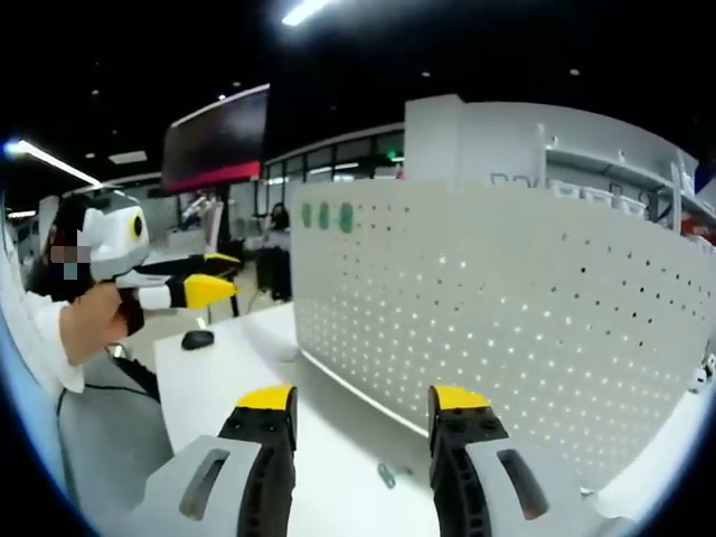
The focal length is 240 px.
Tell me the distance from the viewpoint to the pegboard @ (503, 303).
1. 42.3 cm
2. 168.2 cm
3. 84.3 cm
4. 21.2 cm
4
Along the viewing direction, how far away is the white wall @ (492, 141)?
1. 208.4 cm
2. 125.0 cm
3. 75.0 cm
1
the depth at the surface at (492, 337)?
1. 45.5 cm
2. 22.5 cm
2
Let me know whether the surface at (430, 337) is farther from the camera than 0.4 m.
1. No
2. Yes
1
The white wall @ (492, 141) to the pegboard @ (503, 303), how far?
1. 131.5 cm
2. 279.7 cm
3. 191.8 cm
2
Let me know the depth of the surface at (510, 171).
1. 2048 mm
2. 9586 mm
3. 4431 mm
1
